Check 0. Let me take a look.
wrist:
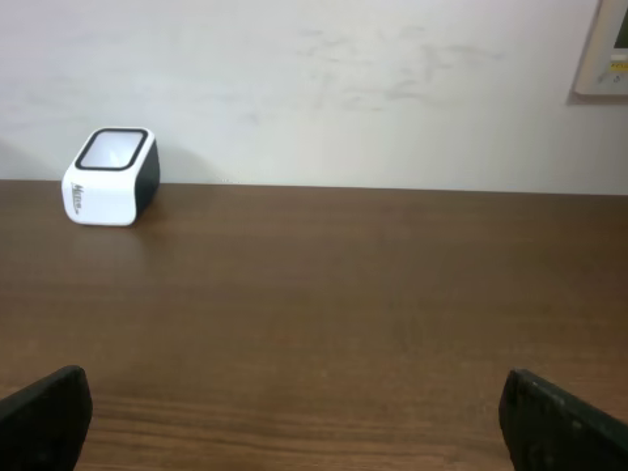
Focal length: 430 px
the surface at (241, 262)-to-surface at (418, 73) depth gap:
11 cm.
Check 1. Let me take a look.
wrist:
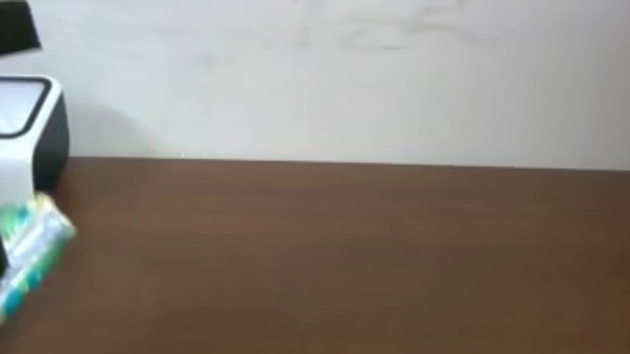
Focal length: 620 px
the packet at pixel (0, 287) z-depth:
27 cm.
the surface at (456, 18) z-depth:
59 cm.
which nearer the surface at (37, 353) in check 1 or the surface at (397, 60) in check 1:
The surface at (37, 353) in check 1.
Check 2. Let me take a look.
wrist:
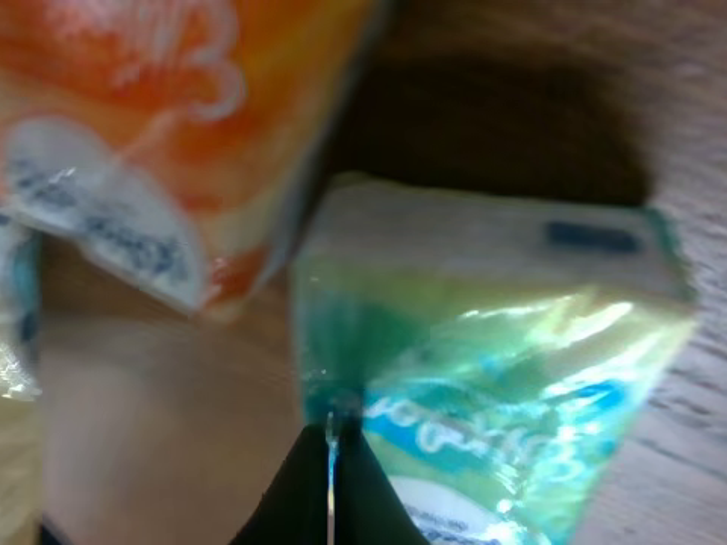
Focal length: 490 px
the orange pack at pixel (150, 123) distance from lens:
6 cm.
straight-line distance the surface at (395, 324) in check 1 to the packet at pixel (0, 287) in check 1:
24 cm.
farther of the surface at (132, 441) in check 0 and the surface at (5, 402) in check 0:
The surface at (132, 441) in check 0.
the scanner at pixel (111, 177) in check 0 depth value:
49 cm.
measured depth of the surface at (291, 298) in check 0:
40 cm.
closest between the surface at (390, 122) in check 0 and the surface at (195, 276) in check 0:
The surface at (195, 276) in check 0.
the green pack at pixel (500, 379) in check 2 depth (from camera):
8 cm.
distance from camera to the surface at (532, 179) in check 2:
8 cm.
